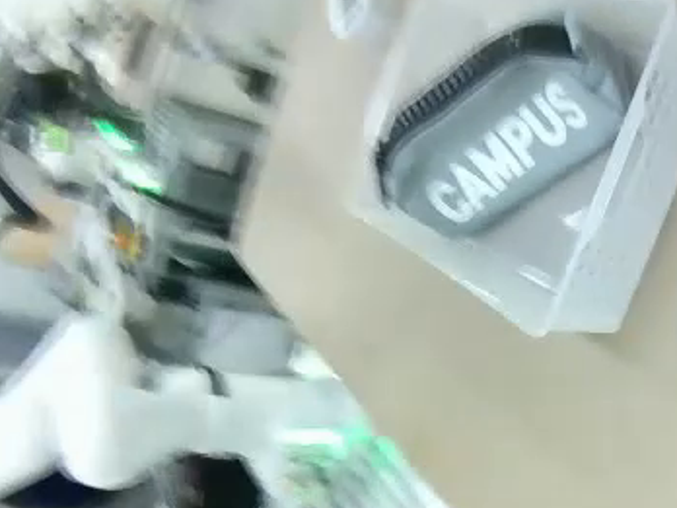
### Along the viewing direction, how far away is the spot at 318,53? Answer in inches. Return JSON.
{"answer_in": 37.6}

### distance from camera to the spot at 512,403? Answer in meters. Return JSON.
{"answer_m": 0.498}

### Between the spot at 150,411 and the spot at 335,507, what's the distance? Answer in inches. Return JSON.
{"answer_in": 11.9}

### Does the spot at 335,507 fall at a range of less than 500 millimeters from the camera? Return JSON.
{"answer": false}

